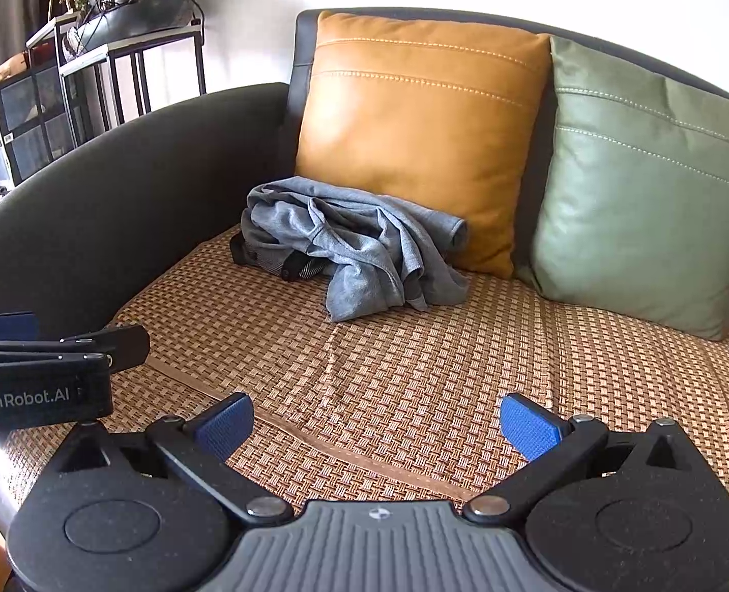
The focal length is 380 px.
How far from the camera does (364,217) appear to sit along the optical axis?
496 millimetres

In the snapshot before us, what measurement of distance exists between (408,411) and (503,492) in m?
0.305

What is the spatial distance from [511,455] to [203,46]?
113.7cm

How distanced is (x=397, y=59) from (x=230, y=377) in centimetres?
48.4

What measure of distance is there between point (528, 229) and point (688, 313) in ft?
0.949

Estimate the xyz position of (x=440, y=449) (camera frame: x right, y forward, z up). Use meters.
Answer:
(0.068, 0.320, -0.139)

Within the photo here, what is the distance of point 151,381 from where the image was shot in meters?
0.383

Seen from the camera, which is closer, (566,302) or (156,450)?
(156,450)

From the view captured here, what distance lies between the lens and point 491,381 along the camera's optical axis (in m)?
0.385

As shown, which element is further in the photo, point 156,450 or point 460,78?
point 460,78

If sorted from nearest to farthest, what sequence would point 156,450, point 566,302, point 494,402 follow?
1. point 156,450
2. point 494,402
3. point 566,302

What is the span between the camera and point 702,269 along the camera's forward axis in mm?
376

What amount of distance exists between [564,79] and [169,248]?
2.188 feet

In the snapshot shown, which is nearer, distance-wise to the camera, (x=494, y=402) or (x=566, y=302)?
(x=494, y=402)

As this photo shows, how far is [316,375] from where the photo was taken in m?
0.395

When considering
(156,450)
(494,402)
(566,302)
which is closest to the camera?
(156,450)

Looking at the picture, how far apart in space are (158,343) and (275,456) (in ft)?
0.778

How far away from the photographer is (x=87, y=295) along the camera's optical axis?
453 millimetres

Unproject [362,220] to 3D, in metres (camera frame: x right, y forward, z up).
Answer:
(-0.003, 0.496, 0.099)

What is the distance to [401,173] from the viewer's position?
53.2 cm

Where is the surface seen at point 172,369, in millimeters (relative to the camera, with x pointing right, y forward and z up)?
(-226, 399, -83)

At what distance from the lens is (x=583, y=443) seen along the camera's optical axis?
0.073m

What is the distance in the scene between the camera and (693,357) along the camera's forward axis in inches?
15.72
